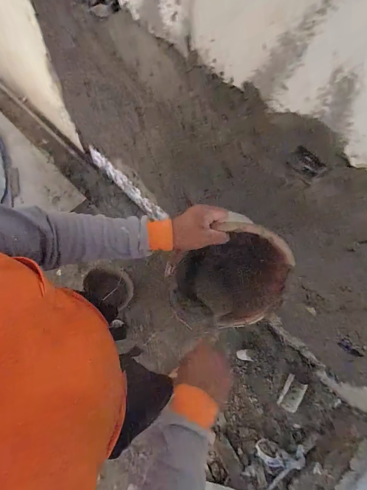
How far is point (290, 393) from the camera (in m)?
1.21
